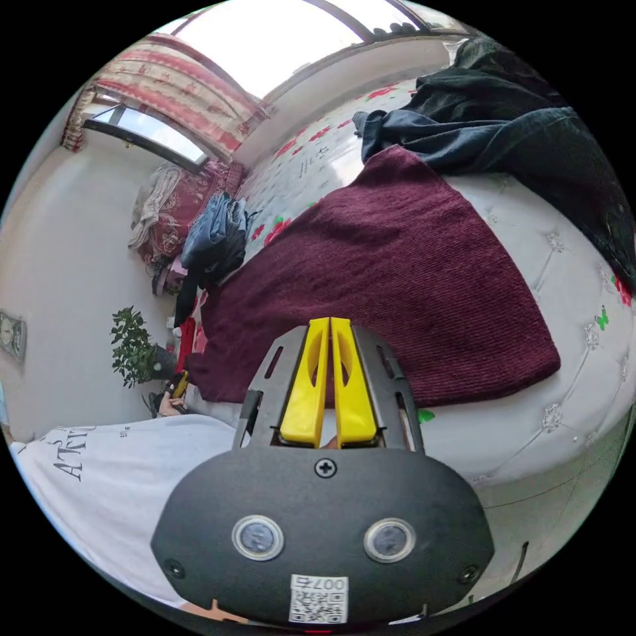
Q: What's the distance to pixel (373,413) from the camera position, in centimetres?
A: 6.5
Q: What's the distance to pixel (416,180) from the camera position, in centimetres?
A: 26.9
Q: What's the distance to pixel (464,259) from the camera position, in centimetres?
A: 19.5
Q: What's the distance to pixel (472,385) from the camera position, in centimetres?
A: 15.5
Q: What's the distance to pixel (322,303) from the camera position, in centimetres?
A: 32.6
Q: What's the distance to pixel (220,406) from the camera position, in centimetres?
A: 47.5
